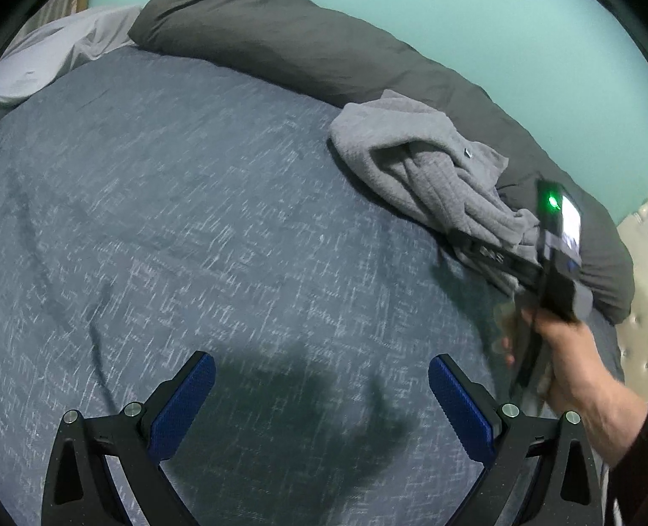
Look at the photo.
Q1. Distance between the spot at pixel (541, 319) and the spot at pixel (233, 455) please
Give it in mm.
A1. ~242 millimeters.

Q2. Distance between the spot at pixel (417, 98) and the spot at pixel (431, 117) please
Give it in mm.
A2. ~114 millimeters.

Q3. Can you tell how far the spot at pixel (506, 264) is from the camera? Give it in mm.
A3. ~186 millimeters.

